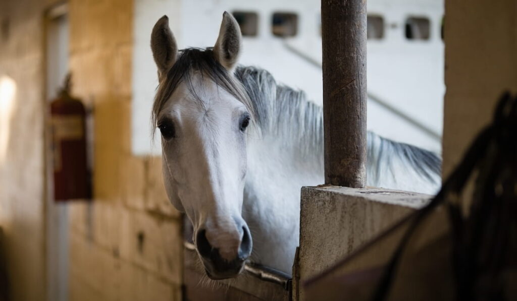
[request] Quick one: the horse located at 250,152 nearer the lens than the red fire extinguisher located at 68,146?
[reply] yes
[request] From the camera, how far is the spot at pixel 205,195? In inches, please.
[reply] Approximately 71.4 in.
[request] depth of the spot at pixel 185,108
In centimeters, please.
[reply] Roughly 191.2 cm from the viewpoint.
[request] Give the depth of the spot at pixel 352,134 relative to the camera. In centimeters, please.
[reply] Somewhere near 180.1 cm.
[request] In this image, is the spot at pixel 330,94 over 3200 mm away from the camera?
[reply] no
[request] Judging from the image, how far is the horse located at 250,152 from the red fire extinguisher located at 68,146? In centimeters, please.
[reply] 158.0 cm or so.
